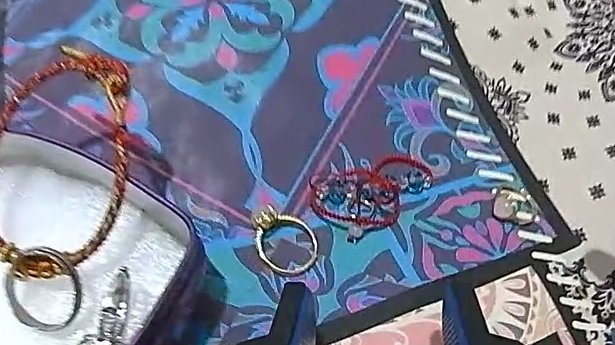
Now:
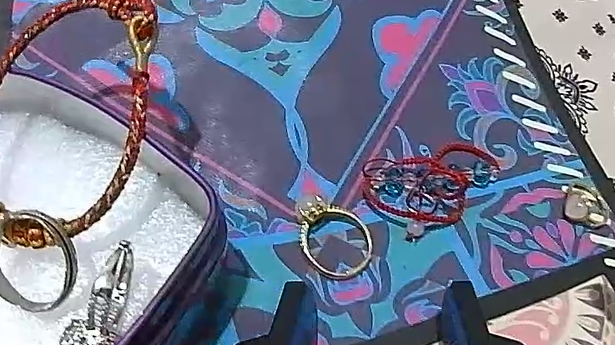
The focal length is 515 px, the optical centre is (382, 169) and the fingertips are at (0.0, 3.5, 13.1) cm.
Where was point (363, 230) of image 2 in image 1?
[310, 234]
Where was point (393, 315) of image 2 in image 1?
[336, 305]
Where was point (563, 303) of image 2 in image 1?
[490, 292]
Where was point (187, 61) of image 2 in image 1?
[156, 94]
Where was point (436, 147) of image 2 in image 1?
[375, 159]
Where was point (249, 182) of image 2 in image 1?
[212, 196]
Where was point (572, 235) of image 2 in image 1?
[500, 232]
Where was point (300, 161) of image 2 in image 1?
[255, 176]
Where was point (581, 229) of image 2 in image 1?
[509, 226]
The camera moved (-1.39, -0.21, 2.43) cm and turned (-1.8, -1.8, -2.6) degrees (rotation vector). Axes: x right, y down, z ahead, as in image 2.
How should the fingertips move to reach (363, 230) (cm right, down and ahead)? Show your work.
Same point in image 1: (310, 234)
Lens distortion: small
With the camera's turn undone = (310, 234) rotated by (1.8, 1.8, 2.6) degrees = (324, 214)
Disparity in x = 324 − 363 = -39 px
Pixels from centre = 324 − 382 = -58 px
Depth = (focal length × move right − pixels from centre × move ahead) ÷ disparity = (515 × (-1.39) − (-58) × 2.43) ÷ (-39) = (-715.85 − (-140.94)) ÷ (-39) = -574.91 ÷ (-39) = 14.7 cm
Right of the camera = (x − centre x) × depth ÷ focal length = (363 − 382) × 14.7 ÷ 515 = -0.5 cm
Down from the camera = (y − centre y) × depth ÷ focal length = (230 − 169) × 14.7 ÷ 515 = 1.7 cm
Offset = (right, down, depth) − fingertips = (-0.5, 1.7, 14.7) − (0.0, 3.5, 13.1) = (-0.5, -1.8, 1.6) cm
Would closing now pinch that exact spot? no
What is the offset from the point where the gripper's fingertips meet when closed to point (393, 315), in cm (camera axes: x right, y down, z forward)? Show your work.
Same point in image 1: (336, 305)
Lens distortion: small
With the camera's turn undone = (336, 305) rotated by (1.8, 1.8, 2.6) degrees = (347, 286)
Disparity in x = 347 − 393 = -46 px
Pixels from centre = 347 − 382 = -35 px
Depth = (focal length × move right − pixels from centre × move ahead) ÷ disparity = (515 × (-1.39) − (-35) × 2.43) ÷ (-46) = (-715.85 − (-85.05)) ÷ (-46) = -630.8 ÷ (-46) = 13.7 cm
Right of the camera = (x − centre x) × depth ÷ focal length = (393 − 382) × 13.7 ÷ 515 = 0.3 cm
Down from the camera = (y − centre y) × depth ÷ focal length = (315 − 169) × 13.7 ÷ 515 = 3.9 cm
Offset = (right, down, depth) − fingertips = (0.3, 3.9, 13.7) − (0.0, 3.5, 13.1) = (0.3, 0.4, 0.6) cm
Would closing now pinch that exact spot? yes
